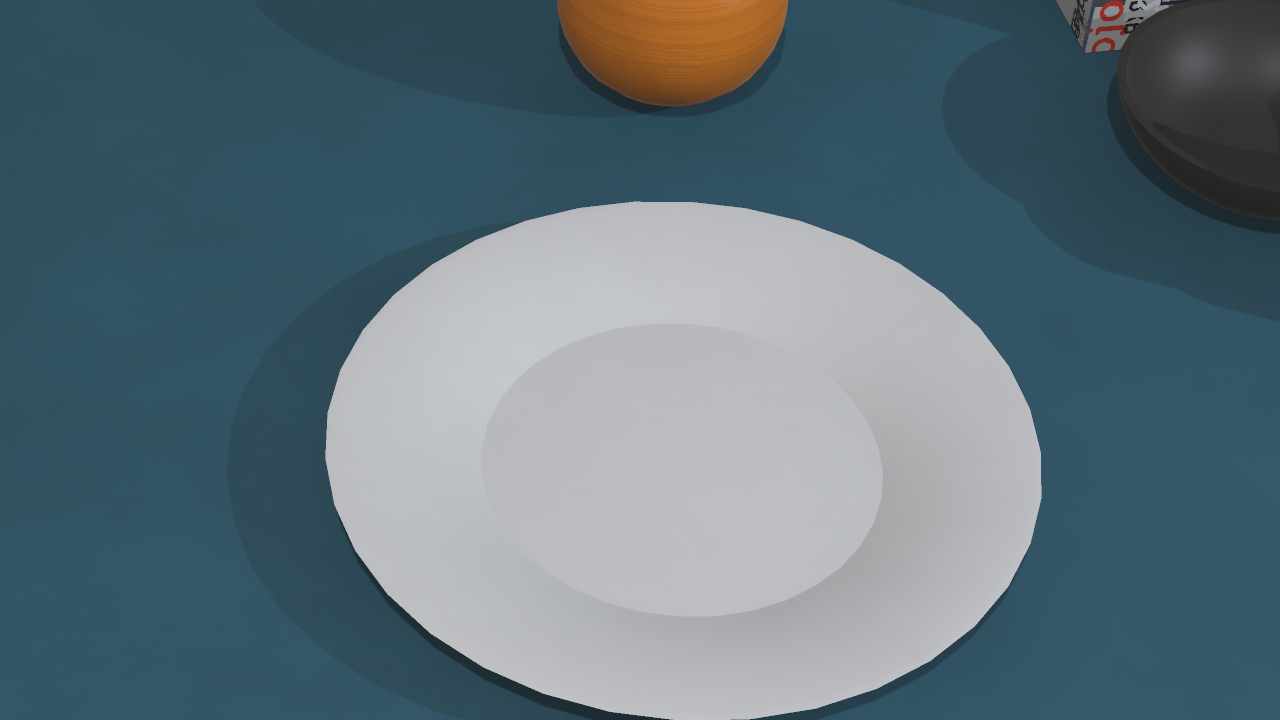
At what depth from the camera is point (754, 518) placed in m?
0.65

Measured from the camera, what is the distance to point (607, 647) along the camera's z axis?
0.61 metres

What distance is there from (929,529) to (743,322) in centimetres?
9.7

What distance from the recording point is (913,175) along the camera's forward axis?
0.77 m

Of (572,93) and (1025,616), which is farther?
(572,93)

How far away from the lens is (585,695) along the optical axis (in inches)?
23.18

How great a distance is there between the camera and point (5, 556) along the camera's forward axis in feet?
2.07

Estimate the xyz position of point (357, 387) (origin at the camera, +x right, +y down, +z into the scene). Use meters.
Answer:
(-0.079, 0.008, 0.663)

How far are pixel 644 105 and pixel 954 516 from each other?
0.21 m

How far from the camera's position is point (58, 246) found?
2.364 feet

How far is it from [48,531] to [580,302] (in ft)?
0.55

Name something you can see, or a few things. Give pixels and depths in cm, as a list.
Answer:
- plate [683,460]: 66.4 cm

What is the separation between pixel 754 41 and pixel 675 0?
32mm

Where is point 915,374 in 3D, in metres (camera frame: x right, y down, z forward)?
(0.080, 0.004, 0.684)

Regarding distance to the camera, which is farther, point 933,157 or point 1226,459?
point 933,157

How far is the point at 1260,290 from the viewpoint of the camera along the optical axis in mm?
735

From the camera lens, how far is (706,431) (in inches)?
26.48

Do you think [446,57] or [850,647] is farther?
[446,57]
